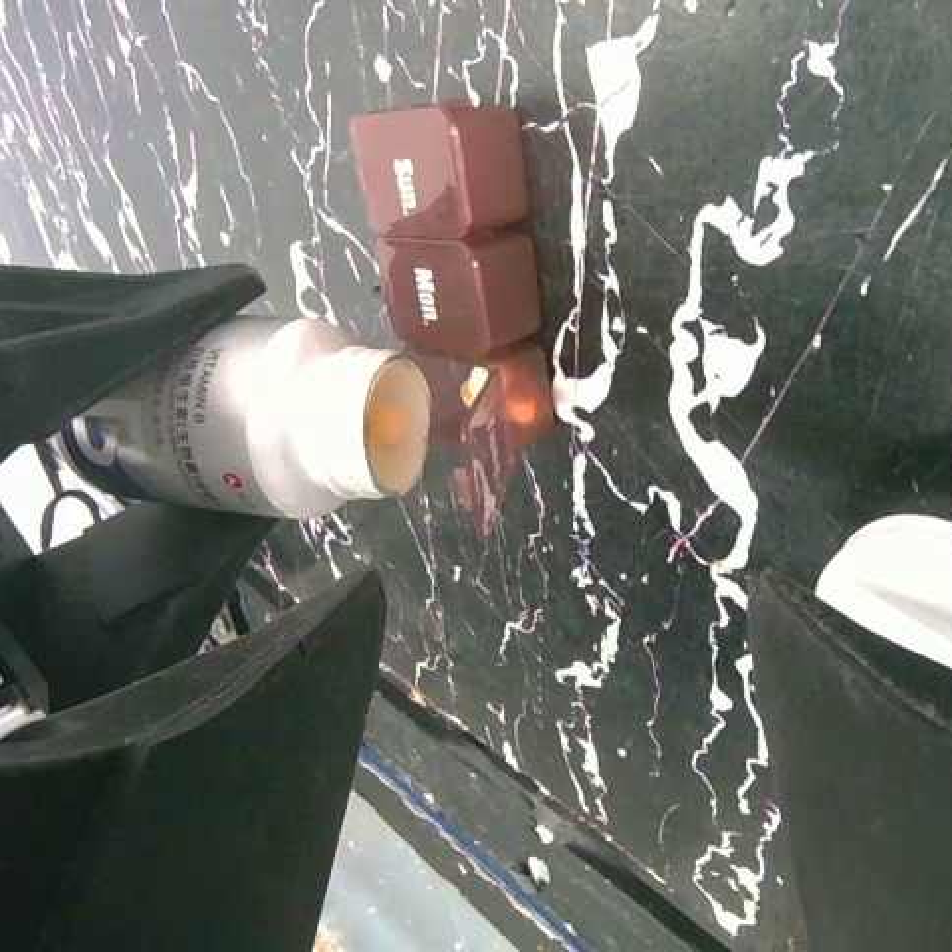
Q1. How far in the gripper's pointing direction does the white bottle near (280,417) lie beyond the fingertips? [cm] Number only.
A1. 4.3

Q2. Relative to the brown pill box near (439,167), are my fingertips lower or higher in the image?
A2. lower

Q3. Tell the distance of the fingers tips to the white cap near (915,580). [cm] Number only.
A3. 6.6

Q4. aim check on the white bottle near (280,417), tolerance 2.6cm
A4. no

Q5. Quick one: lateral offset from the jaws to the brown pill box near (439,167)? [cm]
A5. left 2.8

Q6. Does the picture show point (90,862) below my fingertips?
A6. yes

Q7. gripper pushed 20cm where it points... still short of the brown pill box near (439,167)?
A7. no

